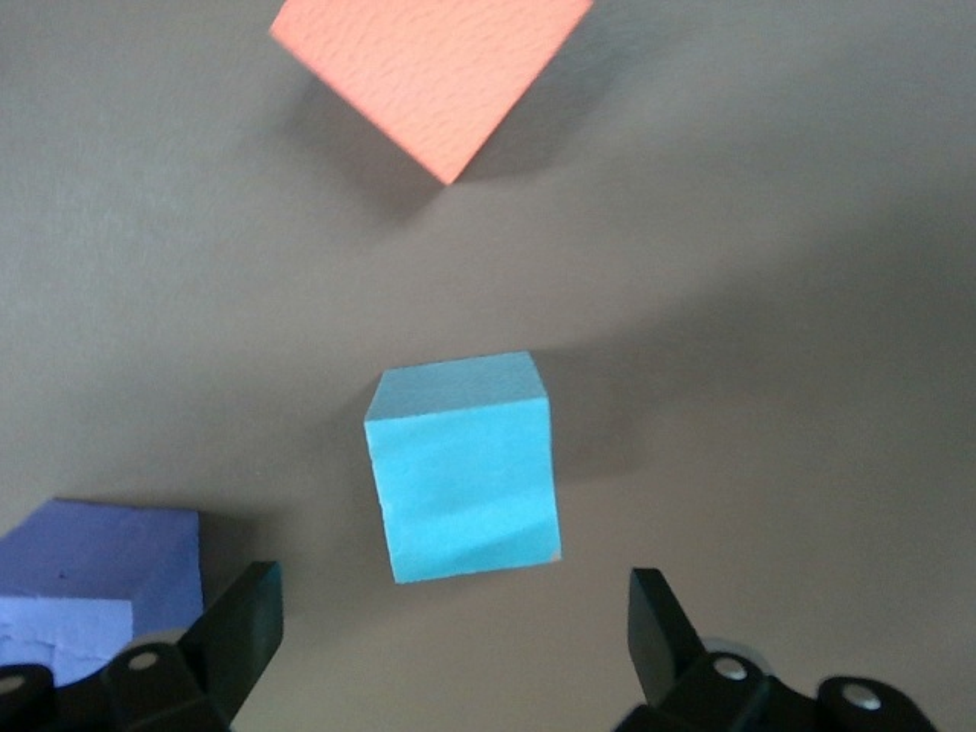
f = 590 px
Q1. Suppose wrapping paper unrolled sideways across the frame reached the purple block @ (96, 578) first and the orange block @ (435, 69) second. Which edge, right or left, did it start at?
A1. left

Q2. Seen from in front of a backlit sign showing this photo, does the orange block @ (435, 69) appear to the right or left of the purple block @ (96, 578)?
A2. right

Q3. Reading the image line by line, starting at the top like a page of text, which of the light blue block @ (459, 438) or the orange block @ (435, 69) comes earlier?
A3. the orange block

